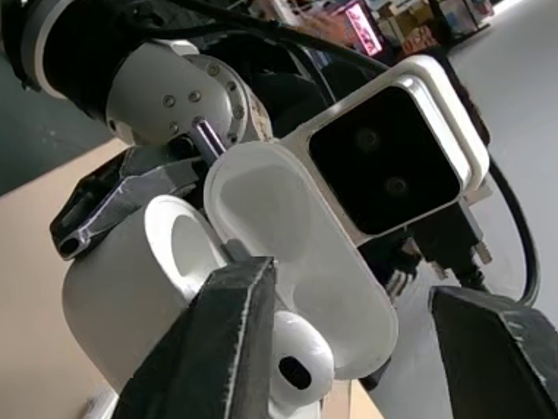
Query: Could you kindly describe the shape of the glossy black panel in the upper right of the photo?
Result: It is a square with rounded corners.
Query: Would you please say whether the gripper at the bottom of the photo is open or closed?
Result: It is open.
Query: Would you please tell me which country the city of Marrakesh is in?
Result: Morocco.
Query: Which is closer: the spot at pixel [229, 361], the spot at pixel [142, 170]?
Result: spot at pixel [229, 361]
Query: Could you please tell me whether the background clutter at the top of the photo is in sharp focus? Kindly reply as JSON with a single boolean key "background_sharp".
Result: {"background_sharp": false}
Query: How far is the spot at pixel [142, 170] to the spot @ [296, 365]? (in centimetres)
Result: 6.4
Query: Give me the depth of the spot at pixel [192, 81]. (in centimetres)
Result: 26.8
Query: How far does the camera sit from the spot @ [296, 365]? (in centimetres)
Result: 12.1
